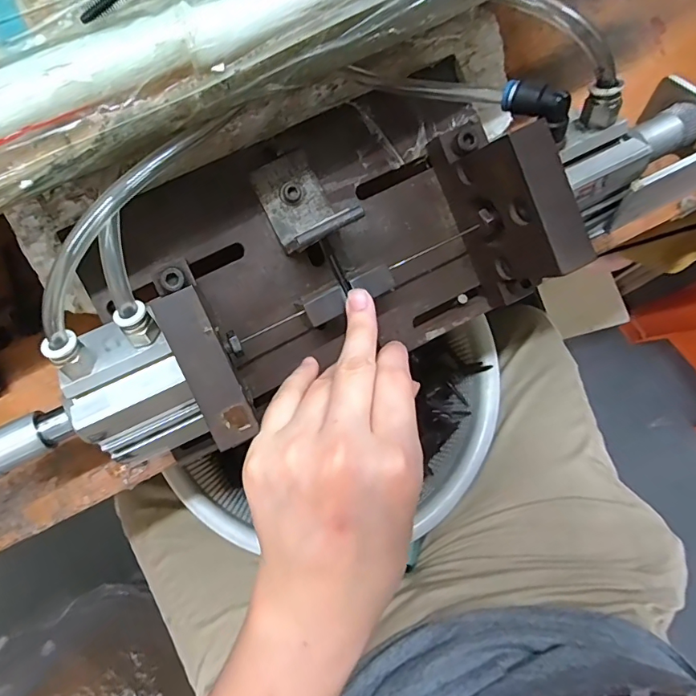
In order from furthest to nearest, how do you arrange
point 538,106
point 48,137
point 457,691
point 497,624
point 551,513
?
point 551,513 → point 497,624 → point 457,691 → point 538,106 → point 48,137

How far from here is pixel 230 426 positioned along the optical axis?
7.76 inches

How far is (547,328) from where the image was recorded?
1.910ft

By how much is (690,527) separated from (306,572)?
139.5 centimetres

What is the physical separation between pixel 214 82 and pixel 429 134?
5.86 inches

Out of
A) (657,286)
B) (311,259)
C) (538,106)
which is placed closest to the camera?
(538,106)

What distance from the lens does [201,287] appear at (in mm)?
253

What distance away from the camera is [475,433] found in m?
0.502

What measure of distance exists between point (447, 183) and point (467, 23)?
4.13 inches

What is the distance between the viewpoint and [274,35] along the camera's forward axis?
0.172 meters

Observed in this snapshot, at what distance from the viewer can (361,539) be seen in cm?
18.0

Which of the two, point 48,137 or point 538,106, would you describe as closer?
point 48,137

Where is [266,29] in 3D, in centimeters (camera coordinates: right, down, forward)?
(-3.2, -12.1, 16.9)

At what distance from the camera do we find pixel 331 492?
176 millimetres

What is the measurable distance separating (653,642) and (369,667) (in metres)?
0.211

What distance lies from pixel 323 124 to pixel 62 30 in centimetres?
13.8

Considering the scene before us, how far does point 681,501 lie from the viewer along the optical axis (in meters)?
1.260

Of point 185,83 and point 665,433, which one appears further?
point 665,433

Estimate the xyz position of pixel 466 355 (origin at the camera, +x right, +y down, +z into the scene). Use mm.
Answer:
(121, 6, 534)

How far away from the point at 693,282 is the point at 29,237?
44.58 inches

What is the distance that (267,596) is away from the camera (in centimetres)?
19.6

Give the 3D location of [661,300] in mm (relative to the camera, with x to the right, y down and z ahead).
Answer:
(628, -102, 1064)
